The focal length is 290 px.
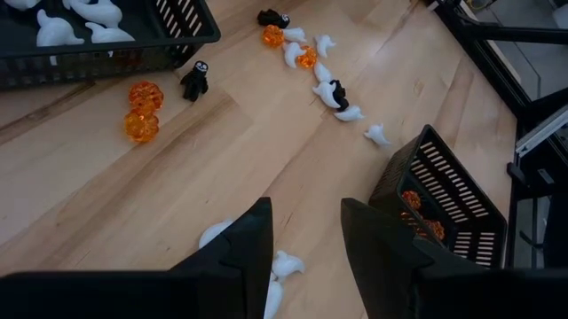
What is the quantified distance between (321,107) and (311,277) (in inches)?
6.73

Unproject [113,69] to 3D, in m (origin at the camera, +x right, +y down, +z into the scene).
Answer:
(-0.117, -0.063, 0.192)

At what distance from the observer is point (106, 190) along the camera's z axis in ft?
0.596

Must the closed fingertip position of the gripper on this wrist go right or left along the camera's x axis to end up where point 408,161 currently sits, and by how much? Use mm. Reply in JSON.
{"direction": "right", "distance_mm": 109}

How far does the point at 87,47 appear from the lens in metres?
0.154

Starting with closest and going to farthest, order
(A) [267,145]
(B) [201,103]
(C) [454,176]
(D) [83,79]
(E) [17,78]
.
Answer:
(E) [17,78] < (D) [83,79] < (B) [201,103] < (A) [267,145] < (C) [454,176]

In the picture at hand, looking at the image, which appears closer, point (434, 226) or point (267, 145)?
point (267, 145)

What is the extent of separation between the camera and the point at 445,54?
1.727ft

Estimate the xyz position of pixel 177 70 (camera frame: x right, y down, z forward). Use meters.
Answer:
(-0.089, -0.075, 0.234)

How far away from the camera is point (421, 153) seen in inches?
12.79

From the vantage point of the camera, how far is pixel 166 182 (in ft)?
0.664

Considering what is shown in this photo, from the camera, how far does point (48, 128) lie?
17.6 cm

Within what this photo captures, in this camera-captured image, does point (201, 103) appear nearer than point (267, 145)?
Yes

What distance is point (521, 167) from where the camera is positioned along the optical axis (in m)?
0.544

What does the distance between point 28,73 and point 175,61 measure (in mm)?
89

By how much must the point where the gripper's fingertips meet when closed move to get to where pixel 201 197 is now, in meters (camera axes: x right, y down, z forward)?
(-0.072, 0.007, 0.103)

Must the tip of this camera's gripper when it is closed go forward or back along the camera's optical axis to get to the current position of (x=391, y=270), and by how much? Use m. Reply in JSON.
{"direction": "back", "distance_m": 0.041}

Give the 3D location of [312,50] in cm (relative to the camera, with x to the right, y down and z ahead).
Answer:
(3.0, -12.5, 32.0)

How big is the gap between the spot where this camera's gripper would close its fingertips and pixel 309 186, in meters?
0.158

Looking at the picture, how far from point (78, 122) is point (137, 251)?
0.092 m

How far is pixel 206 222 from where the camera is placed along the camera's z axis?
208 mm

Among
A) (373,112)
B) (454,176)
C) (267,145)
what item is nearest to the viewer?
(267,145)

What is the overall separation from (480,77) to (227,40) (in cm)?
55.3

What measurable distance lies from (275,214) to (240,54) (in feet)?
0.509

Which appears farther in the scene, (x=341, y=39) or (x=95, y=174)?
(x=341, y=39)

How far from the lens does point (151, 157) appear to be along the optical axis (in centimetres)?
20.2

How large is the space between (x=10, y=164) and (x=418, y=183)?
36.7 centimetres
